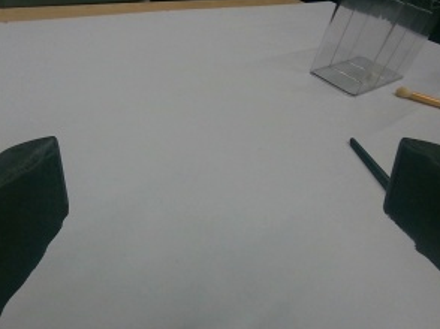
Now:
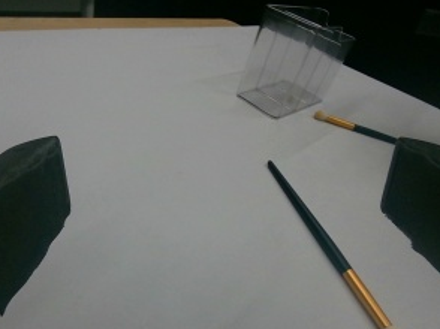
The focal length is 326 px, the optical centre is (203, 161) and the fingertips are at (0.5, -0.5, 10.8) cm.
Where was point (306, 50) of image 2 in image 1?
[391, 20]
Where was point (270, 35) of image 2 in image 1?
[348, 8]
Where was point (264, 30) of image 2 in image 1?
[342, 3]
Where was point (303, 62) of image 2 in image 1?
[387, 34]
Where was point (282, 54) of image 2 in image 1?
[359, 28]
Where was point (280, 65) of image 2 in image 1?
[356, 40]
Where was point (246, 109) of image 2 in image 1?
[320, 87]
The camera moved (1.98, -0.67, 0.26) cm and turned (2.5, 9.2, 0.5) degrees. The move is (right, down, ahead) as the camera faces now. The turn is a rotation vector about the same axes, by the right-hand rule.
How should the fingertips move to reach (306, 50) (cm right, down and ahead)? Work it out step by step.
Match in image 1: (391, 20)
Lens distortion: small, but there's too little parallax to triangulate reliably
Estimated depth ≈ 32.0 cm
Right of the camera = (x - centre x) · depth / focal length = (306 - 203) · 32.0 / 326 = 10.1 cm
Down from the camera = (y - centre y) · depth / focal length = (50 - 161) · 32.0 / 326 = -10.9 cm
From the fingertips = (right, down, depth) - fingertips = (10.1, -10.9, 32.0) - (0.5, -0.5, 10.8) = (9.6, -10.4, 21.2) cm
Between the fingers? no
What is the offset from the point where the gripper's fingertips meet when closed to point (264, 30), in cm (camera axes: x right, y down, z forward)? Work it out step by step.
Match in image 1: (342, 3)
Lens distortion: small, but there's too little parallax to triangulate reliably
Estimated depth ≈ 33.3 cm
Right of the camera = (x - centre x) · depth / focal length = (264 - 203) · 33.3 / 326 = 6.2 cm
Down from the camera = (y - centre y) · depth / focal length = (30 - 161) · 33.3 / 326 = -13.4 cm
From the fingertips = (right, down, depth) - fingertips = (6.2, -13.4, 33.3) - (0.5, -0.5, 10.8) = (5.7, -12.9, 22.5) cm
Between the fingers? no
